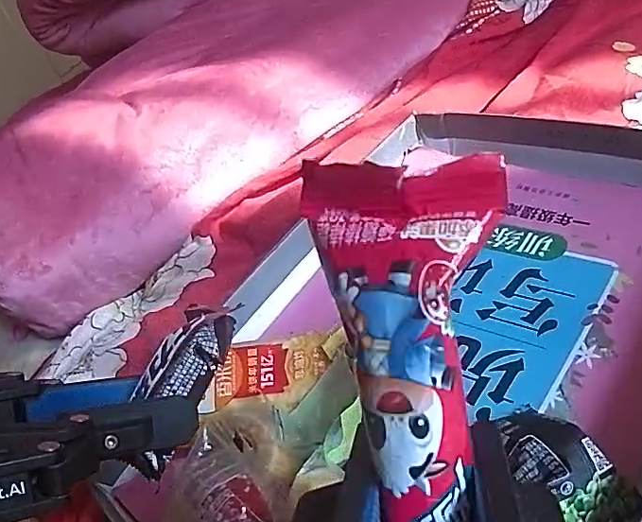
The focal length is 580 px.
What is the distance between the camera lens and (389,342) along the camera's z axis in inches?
3.63

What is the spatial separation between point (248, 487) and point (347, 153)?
270 mm

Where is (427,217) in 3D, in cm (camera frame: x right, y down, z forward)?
(1.8, -0.7, 9.6)

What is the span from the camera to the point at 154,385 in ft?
0.728

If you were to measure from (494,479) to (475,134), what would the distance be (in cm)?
29.1

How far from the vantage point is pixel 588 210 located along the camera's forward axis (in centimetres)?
27.9

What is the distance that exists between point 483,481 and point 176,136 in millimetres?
388

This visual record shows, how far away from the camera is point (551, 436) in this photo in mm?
170

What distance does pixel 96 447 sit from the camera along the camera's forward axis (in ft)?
0.563

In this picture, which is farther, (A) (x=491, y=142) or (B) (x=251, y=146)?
(B) (x=251, y=146)

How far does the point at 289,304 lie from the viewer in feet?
1.076

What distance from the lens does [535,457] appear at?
166 millimetres

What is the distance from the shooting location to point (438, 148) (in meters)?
0.369

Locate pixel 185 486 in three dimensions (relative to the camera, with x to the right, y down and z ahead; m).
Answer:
(-0.052, 0.080, 0.197)

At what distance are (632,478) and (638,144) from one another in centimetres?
18.5

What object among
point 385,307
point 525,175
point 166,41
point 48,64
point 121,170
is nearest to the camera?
point 385,307

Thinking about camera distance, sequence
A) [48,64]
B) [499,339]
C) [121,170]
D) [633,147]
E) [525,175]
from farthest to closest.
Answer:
1. [48,64]
2. [121,170]
3. [525,175]
4. [633,147]
5. [499,339]

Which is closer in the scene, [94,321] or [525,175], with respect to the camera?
[525,175]

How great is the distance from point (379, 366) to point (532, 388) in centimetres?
15.2

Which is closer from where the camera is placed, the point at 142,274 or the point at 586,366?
the point at 586,366

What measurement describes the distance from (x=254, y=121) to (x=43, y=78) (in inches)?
76.57

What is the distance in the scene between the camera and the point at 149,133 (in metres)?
0.427

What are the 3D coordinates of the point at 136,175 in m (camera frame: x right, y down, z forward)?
(-0.139, -0.064, 0.417)
